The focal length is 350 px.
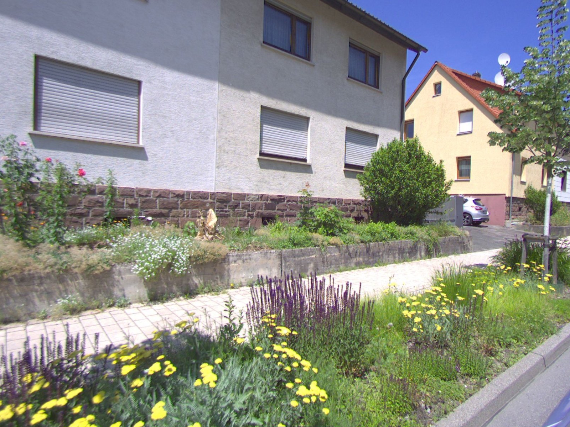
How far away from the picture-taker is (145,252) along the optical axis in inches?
194

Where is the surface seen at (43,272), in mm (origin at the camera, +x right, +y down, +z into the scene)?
(-2750, 642, 4196)

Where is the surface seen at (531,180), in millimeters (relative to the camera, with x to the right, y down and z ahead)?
(15453, -1960, 21394)

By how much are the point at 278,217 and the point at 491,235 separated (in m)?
10.3

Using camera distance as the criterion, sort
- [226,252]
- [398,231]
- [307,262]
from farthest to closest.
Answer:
[398,231] > [307,262] > [226,252]

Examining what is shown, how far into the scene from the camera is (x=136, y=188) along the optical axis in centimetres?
745

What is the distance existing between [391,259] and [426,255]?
1535 mm

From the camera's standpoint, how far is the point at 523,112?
6130mm

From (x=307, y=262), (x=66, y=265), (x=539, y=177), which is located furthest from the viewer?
(x=539, y=177)

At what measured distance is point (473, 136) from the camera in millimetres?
20941

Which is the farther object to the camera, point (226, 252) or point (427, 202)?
point (427, 202)

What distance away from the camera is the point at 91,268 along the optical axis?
14.7ft

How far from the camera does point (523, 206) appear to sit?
21058 mm

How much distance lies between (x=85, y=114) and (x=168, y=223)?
2.57m

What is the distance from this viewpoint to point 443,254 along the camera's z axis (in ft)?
31.7

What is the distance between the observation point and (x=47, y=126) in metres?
6.60

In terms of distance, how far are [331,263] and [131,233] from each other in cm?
368

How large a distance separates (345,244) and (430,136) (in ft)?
61.8

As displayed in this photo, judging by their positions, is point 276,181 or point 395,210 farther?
point 395,210

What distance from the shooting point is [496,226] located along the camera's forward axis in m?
18.3

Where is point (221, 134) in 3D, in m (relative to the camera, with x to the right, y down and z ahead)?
(-1.52, -1.85, 8.61)

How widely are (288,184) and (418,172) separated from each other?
384 cm

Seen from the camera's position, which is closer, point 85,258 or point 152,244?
point 85,258
